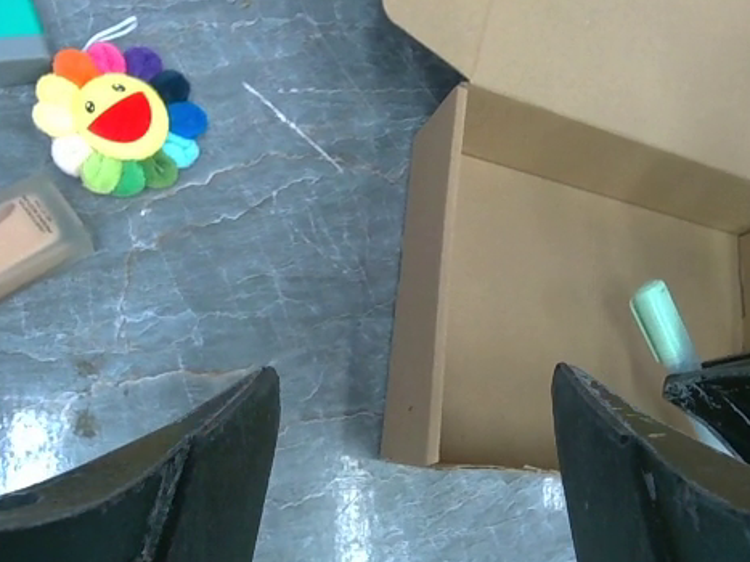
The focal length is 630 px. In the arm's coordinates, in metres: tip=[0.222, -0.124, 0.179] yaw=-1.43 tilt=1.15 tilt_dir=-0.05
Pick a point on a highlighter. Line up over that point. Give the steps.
Highlighter: pixel (665, 323)
Going straight down, the gripper lands at: (279, 419)
Offset right in the image ~ 0.193 m
Offset up in the image ~ 0.051 m
Image right, in the arm's axes = (cos(yaw), sin(yaw)) = (cos(-1.43), sin(-1.43)) = (0.140, -0.990)
Image up, in the arm's axes = (-sin(yaw), cos(yaw)) = (0.990, 0.140)
Move = offset right * image right + offset up * image up = 0.193 * (0.140, -0.990) + 0.051 * (0.990, 0.140) = (0.078, -0.184) m
Target = tip + move = (0.222, -0.124) + (0.078, -0.184) = (0.300, -0.308) m
Length of the move = sqrt(0.078**2 + (-0.184)**2) = 0.200 m
Lined up already (within 0.02 m)? 0.200 >= 0.02, so no
